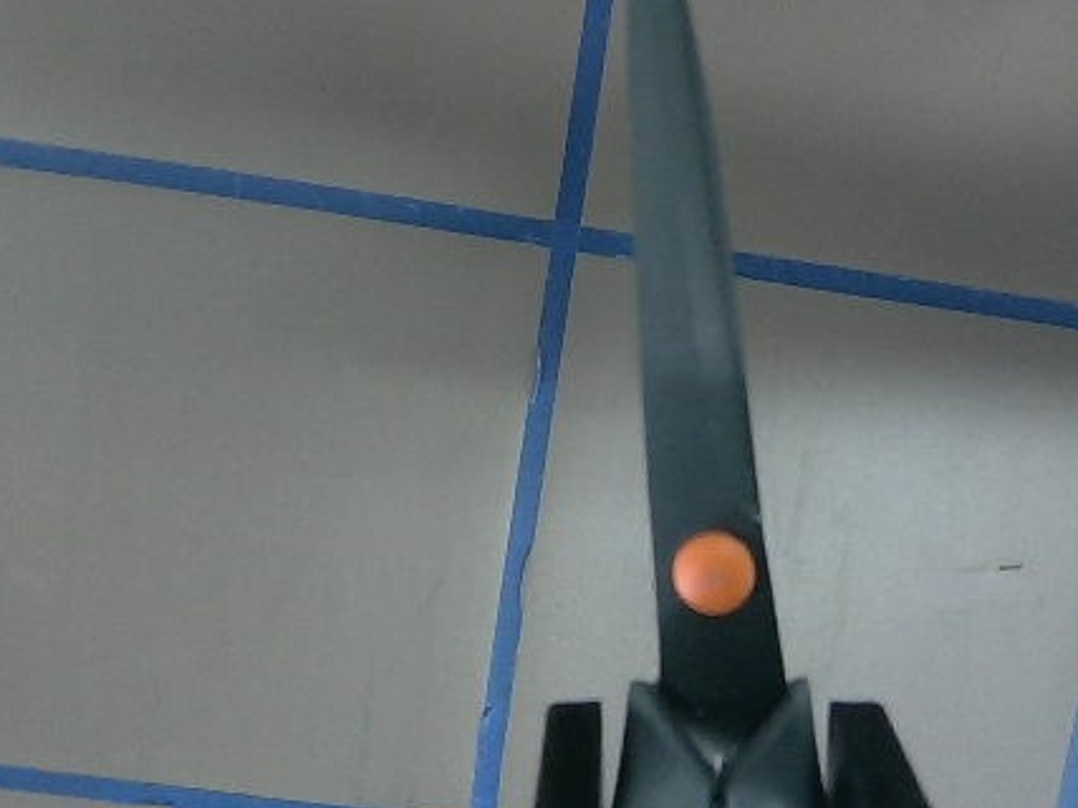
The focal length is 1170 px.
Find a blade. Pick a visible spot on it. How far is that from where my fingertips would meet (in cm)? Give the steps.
Where the fingertips would meet: at (713, 776), depth ≈ 16.0 cm
Blade: at (720, 657), depth ≈ 14.7 cm
Forward = object depth - fingertip depth = 14.7 - 16.0 = -1.3 cm
Right of the fingertips ≈ 0.0 cm
Down from the fingertips ≈ -2.0 cm
Distance = sqrt(forward^2 + right^2 + down^2) = sqrt((-1.3)^2 + 0.0^2 + (-2.0)^2) = 2.4 cm
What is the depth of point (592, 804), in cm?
13.0
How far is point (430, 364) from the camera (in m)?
0.45
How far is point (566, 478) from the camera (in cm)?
45.4
